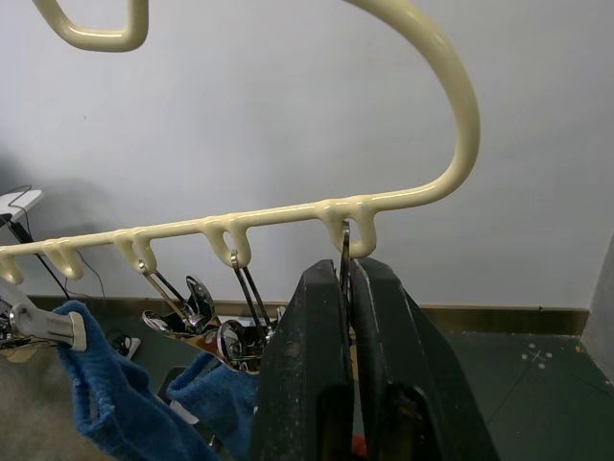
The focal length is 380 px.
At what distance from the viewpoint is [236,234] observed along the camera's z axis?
0.159m

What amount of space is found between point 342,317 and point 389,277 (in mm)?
17

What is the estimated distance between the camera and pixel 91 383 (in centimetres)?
22.0

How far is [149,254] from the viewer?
0.185 m

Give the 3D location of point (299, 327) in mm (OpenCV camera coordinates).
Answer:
(-2, 19, 70)

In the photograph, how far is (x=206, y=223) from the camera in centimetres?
16.2

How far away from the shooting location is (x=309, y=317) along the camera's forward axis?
0.236ft

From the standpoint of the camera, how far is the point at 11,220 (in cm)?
93.9

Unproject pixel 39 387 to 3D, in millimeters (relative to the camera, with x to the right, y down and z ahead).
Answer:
(-154, 91, 209)

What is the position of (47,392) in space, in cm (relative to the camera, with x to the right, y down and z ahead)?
(-15.1, 9.4, 21.2)

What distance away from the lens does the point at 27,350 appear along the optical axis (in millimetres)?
200

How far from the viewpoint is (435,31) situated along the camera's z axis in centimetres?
8.8

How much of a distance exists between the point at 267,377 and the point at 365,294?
0.091ft

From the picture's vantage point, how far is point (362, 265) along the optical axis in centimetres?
9.0

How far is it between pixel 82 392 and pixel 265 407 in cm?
21.7
